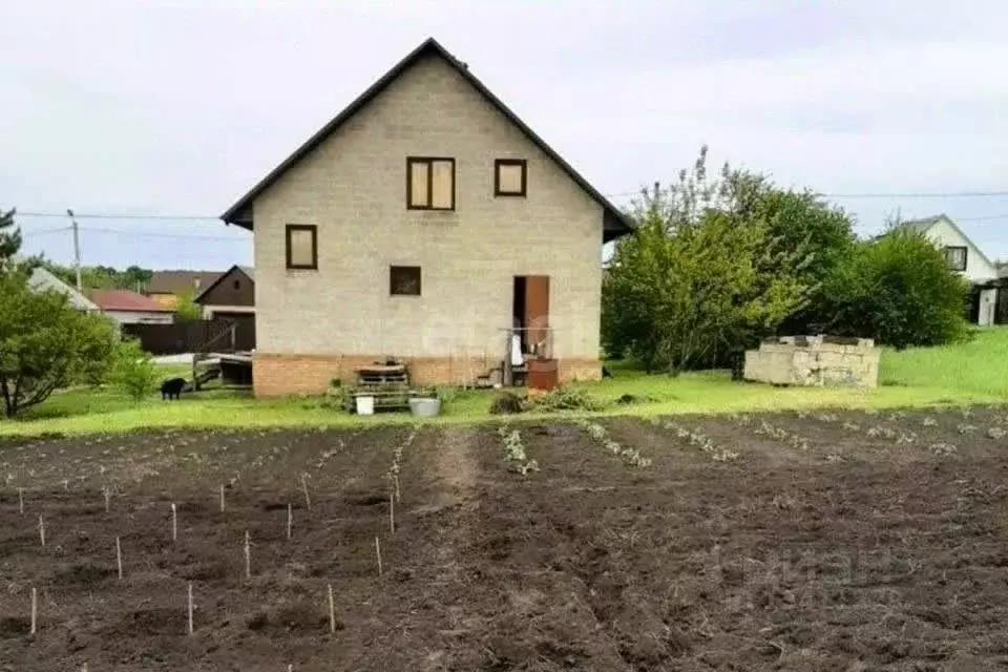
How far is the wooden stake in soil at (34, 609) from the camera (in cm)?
454.3
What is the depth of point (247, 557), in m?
5.396
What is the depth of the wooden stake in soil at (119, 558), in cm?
559.0
